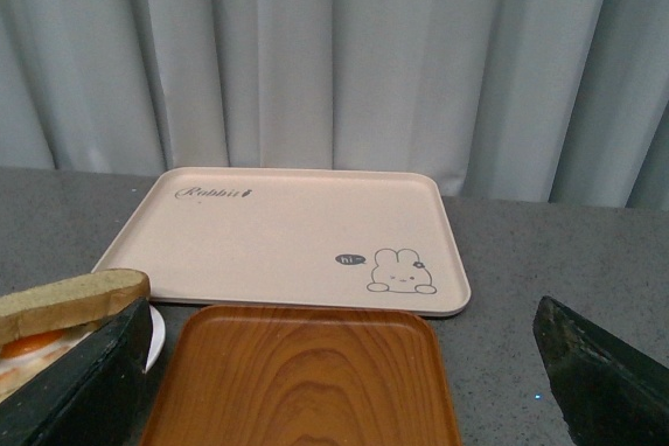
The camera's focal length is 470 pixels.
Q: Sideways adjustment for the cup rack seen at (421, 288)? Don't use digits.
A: not found
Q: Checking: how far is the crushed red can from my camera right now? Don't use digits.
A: not in view
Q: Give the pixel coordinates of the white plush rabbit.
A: no white plush rabbit in view
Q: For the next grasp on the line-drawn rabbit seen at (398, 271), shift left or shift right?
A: right
